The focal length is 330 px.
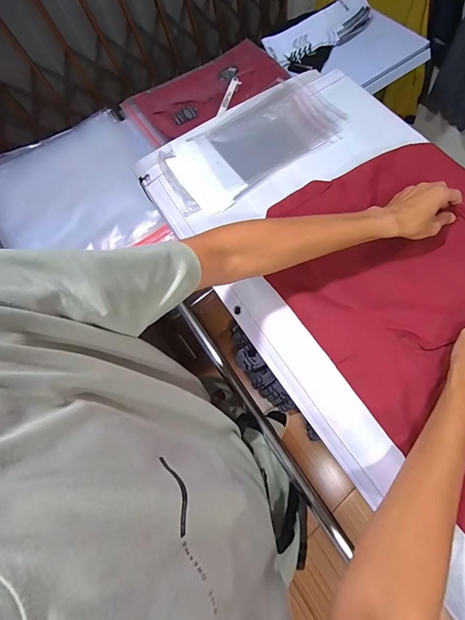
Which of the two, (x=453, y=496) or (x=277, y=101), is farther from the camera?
(x=277, y=101)

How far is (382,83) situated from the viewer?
749 mm

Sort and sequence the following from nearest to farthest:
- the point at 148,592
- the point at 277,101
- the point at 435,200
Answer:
the point at 148,592
the point at 435,200
the point at 277,101

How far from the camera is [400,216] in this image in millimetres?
422

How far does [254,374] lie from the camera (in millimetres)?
1349

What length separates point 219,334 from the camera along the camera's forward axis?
157.3cm

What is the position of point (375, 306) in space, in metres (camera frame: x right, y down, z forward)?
(0.214, -0.008, 0.472)

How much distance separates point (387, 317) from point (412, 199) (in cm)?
17.6

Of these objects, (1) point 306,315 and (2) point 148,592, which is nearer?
(2) point 148,592

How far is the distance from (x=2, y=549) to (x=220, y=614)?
15.6cm

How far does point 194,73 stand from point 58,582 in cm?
94.1

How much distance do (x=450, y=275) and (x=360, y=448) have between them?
279 mm

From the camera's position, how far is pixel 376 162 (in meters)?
0.52

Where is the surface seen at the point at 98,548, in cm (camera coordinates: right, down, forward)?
(-6.1, 11.3, 20.7)

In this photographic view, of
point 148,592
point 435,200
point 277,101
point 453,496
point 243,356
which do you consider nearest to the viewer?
point 148,592

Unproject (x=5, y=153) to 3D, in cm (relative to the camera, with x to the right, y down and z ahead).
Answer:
(-49.7, -36.1, 78.9)

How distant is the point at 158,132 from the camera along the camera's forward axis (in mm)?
780

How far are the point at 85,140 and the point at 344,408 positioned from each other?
2.661 feet

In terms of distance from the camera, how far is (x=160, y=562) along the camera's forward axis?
23.7 cm

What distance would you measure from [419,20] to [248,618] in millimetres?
1426

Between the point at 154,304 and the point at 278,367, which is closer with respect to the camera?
the point at 154,304

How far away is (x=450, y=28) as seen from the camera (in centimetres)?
93.2

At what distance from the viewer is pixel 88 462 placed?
231 millimetres
